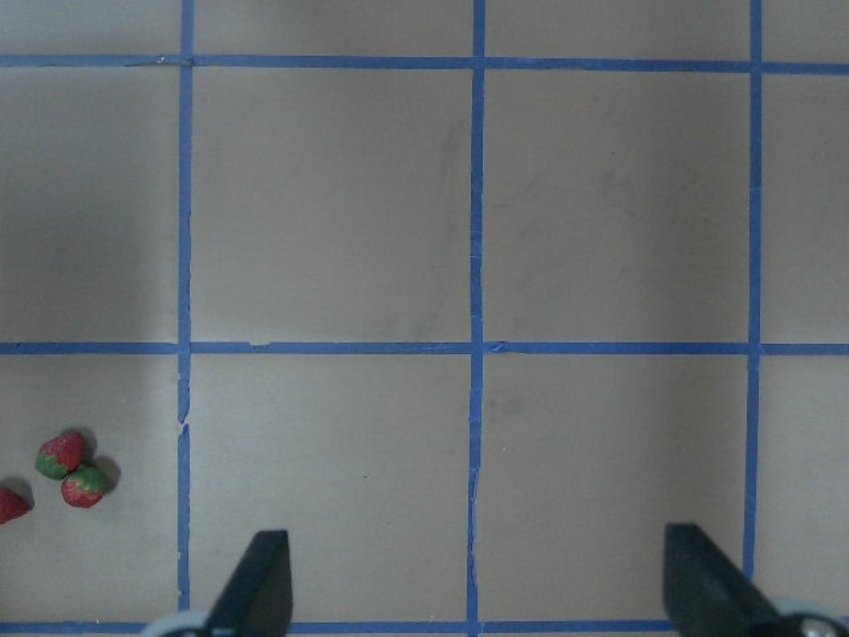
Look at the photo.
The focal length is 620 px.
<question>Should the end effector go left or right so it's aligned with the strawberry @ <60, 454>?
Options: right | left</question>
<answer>left</answer>
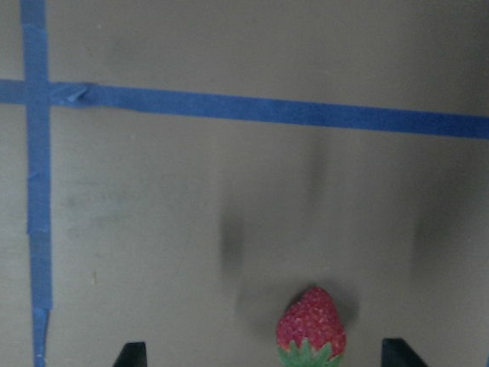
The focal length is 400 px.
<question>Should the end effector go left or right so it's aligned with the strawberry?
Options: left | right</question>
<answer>right</answer>
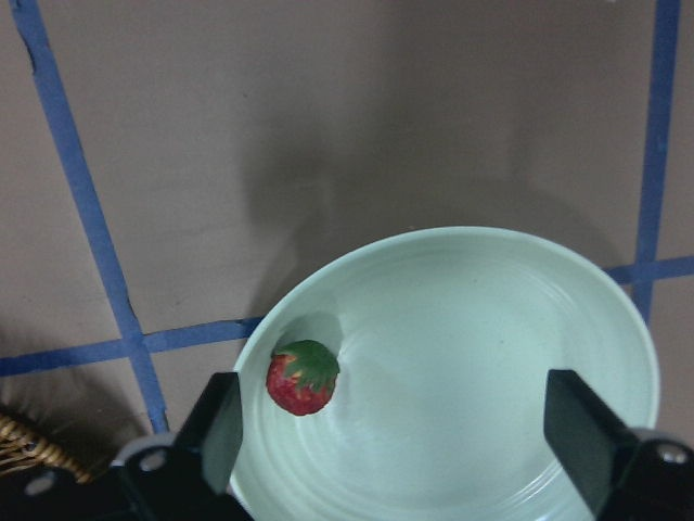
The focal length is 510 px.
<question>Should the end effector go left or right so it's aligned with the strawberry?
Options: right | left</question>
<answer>left</answer>
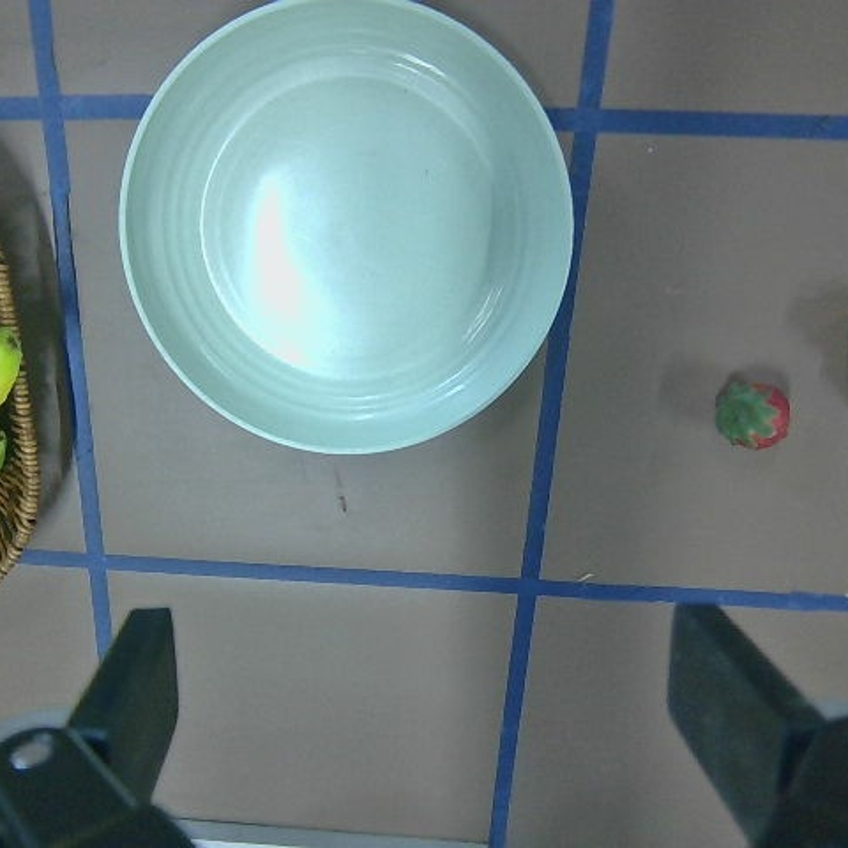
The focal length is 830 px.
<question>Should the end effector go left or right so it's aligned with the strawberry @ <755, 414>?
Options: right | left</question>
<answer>right</answer>
